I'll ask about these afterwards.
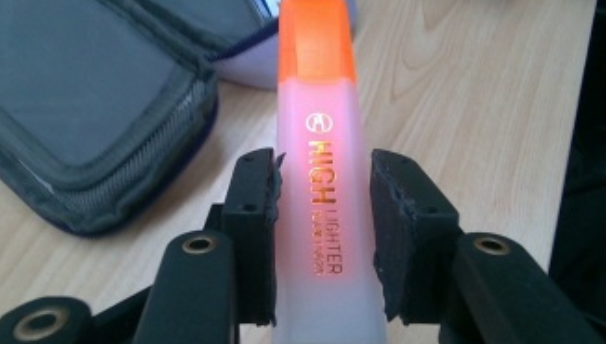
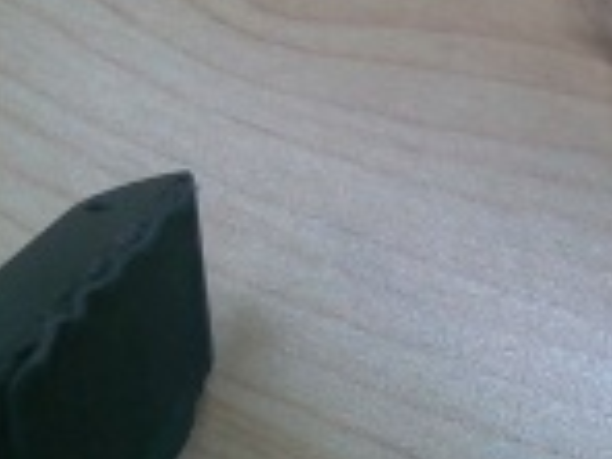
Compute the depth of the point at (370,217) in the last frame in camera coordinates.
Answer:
11.1 centimetres
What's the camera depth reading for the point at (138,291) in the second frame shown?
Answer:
7.8 centimetres
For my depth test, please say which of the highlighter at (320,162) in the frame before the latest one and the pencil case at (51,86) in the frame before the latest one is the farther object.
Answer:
the pencil case
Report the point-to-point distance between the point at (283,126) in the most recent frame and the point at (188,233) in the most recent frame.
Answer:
3.5 centimetres
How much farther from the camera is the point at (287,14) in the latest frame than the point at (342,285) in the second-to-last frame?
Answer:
4.3 centimetres
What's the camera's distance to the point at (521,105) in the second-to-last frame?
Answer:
24.4 centimetres
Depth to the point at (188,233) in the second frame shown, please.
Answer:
8.7 centimetres
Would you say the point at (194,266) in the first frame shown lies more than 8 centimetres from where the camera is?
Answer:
no
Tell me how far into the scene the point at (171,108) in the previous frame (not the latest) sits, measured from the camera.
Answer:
18.9 centimetres
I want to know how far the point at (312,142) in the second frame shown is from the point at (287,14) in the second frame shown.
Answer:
2.1 centimetres
